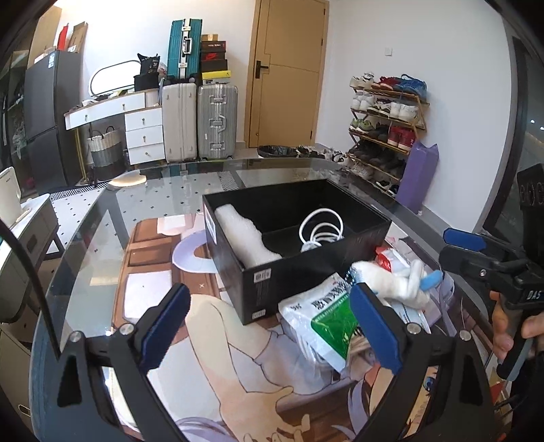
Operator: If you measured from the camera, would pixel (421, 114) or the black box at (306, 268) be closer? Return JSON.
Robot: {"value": "black box at (306, 268)"}
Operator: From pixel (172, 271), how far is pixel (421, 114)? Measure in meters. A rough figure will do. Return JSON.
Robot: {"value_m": 1.69}
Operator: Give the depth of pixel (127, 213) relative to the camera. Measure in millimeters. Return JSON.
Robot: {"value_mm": 306}
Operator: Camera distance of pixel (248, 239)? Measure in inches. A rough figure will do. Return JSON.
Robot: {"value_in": 8}
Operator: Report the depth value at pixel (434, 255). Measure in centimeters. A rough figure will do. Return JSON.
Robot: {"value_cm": 28}
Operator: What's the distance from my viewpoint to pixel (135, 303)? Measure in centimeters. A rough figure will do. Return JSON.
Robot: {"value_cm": 17}
